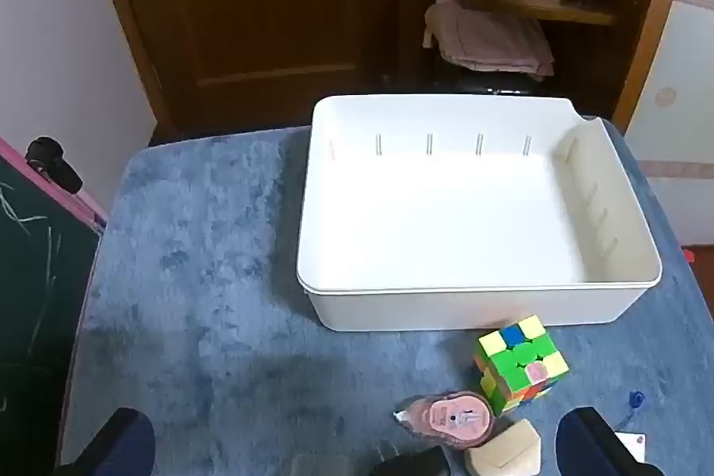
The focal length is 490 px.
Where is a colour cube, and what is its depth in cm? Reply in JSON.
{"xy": [518, 371], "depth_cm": 34.8}
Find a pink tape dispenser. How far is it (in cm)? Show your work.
Pixel: (453, 420)
Opposite edges: (404, 428), (494, 415)
Apparent size = sqrt((494 - 404)**2 + (428 - 415)**2) = 91 px
Real size ~ 7.2 cm
Distance = focal length * real size / apparent size = 490 * 7.2 / 91 = 38.8 cm
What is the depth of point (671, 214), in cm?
110.4
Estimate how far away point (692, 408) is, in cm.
36.2
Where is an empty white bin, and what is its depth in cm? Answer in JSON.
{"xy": [619, 264], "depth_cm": 42.6}
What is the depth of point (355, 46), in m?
1.37
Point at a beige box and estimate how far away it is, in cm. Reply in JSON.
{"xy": [506, 455], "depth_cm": 34.1}
